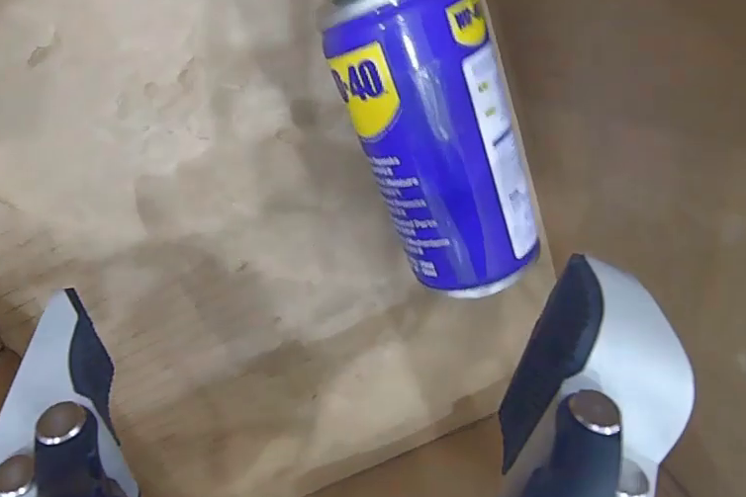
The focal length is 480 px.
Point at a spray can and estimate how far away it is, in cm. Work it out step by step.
Location: (408, 46)
Edges: (350, 115), (499, 73)
Apparent size = √((499 − 350)² + (115 − 73)²) = 155 px
Actual size ≈ 4.4 cm
Distance = focal length × actual size ÷ apparent size = 480 × 4.4 ÷ 155 = 13.6 cm
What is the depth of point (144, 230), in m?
0.180
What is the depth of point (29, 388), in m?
0.091
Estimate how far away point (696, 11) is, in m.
0.082
